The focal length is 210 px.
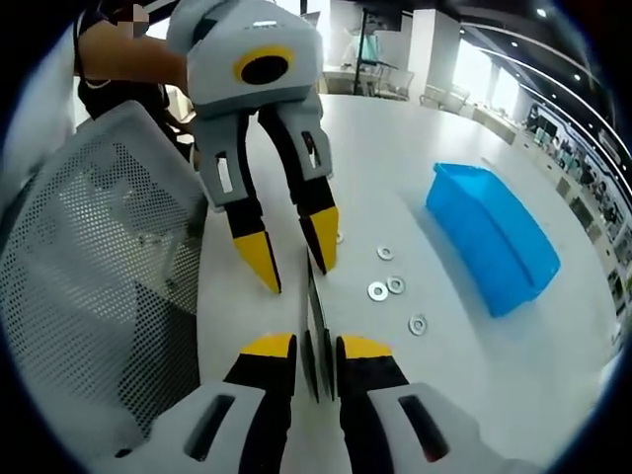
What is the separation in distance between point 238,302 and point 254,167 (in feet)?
0.618

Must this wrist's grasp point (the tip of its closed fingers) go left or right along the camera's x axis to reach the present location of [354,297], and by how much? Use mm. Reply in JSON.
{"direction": "right", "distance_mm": 22}

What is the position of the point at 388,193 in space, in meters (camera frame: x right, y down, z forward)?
(0.083, -0.056, 0.232)

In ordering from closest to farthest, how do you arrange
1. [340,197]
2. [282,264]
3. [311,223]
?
[311,223]
[282,264]
[340,197]

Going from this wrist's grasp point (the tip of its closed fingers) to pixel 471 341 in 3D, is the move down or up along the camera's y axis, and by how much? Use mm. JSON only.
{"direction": "down", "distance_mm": 20}

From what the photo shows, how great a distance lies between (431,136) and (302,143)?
428mm

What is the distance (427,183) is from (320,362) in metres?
0.258

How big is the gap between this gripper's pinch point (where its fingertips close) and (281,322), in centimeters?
3.1

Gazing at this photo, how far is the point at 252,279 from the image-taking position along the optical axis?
154mm

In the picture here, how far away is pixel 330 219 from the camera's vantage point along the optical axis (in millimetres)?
140

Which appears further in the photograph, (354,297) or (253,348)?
(354,297)

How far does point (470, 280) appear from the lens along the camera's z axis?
158mm

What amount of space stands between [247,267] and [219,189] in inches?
2.79

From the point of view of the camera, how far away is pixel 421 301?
146mm

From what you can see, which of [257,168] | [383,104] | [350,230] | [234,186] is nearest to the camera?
[234,186]

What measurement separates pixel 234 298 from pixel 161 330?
0.071 meters

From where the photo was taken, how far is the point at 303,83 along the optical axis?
0.095 metres

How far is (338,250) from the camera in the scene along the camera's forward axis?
17.6 centimetres

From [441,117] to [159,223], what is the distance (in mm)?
904

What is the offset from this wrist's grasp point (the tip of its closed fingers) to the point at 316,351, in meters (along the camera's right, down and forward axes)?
(-0.005, 0.010, -0.003)

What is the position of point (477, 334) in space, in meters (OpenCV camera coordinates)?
(0.133, 0.078, 0.124)

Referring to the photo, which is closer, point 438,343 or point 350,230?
point 438,343

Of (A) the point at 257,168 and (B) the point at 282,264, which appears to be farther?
(A) the point at 257,168

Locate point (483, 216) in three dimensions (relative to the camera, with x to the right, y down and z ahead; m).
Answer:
(0.146, -0.021, 0.141)

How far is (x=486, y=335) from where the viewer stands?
0.122 m

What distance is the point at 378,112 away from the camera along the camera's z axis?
482 mm

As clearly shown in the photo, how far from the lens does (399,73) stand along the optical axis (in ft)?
7.538
